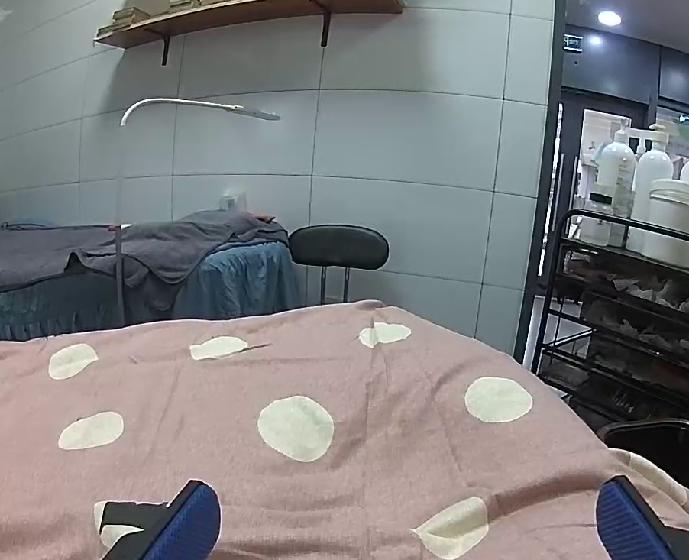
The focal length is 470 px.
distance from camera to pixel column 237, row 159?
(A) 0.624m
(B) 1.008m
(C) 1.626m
(C) 1.626m

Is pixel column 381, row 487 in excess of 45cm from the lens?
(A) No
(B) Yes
(A) No

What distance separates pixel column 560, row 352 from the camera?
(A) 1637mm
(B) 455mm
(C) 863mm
(C) 863mm

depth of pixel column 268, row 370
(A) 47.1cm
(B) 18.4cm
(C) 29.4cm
(A) 47.1cm

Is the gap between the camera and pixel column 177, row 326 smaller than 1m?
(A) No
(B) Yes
(B) Yes

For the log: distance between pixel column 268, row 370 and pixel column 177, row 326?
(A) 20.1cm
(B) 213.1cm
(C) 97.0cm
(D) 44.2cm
(A) 20.1cm

